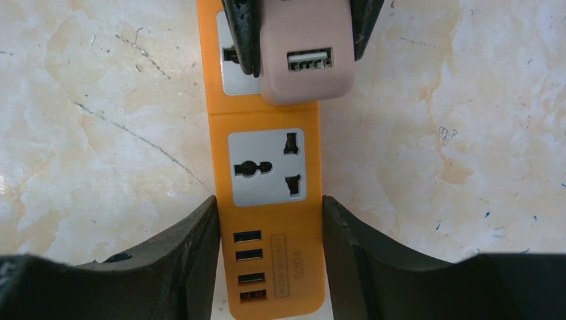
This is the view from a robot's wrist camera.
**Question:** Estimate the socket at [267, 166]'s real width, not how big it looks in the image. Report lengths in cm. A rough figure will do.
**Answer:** Around 3cm, I'd say.

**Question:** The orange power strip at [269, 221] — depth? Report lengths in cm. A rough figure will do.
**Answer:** Maybe 13cm.

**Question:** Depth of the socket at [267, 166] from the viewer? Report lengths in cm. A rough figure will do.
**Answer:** 13cm, roughly.

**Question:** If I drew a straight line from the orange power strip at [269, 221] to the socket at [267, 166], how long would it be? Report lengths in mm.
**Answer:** Looks like 26mm.

